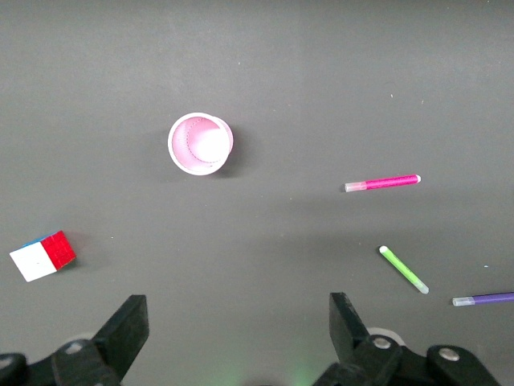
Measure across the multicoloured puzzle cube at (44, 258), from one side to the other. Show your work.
Actual span ≈ 6.3 cm
Edge pixels: (35, 241), (52, 272)
Apparent span = √((52 - 35)² + (272 - 241)²) = 35 px
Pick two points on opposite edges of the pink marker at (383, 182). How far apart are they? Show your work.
Actual span ≈ 13.6 cm
Edge pixels: (344, 187), (420, 178)
Apparent span = √((420 - 344)² + (187 - 178)²) = 77 px
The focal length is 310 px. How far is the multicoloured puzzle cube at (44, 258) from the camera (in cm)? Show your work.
Depth = focal length · actual span / apparent span = 310 · 6.3 / 35 = 55.8 cm
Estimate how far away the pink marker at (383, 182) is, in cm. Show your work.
Depth = focal length · actual span / apparent span = 310 · 13.6 / 77 = 54.8 cm
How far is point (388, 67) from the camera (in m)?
0.52
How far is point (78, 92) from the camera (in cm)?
53.1
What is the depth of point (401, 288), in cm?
61.2
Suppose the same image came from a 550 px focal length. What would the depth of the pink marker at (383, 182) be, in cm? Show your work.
Depth = focal length · actual span / apparent span = 550 · 13.6 / 77 = 97.1 cm
